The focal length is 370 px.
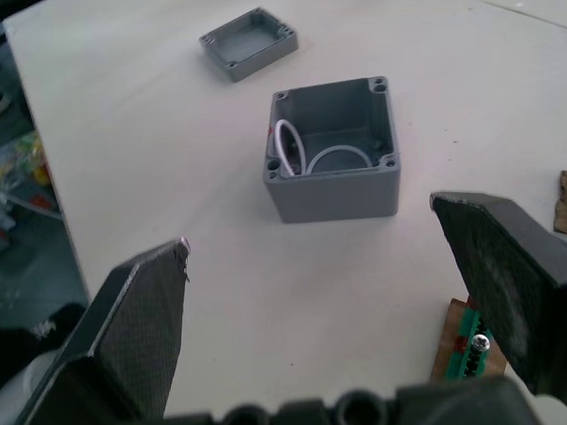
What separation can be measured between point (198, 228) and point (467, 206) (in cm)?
17.0

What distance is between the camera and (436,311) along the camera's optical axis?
175 mm

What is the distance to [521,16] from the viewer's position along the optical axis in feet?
1.00

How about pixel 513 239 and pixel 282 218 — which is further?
pixel 282 218

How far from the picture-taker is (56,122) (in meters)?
0.32

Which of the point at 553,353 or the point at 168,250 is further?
the point at 168,250

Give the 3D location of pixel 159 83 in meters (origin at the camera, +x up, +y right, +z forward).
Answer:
(0.115, -0.110, 0.329)

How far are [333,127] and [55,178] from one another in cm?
21.4

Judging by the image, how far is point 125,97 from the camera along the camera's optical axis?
32.5 cm

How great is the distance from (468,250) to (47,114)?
0.37 metres

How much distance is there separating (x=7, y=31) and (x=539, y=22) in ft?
1.91

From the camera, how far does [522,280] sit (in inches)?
2.57

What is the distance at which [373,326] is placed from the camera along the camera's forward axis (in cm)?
17.5

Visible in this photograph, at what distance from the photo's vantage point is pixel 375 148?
23.1cm

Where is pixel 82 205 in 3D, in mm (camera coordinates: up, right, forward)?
(5, -141, 260)

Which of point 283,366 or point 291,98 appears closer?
point 283,366

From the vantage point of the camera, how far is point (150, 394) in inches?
2.81
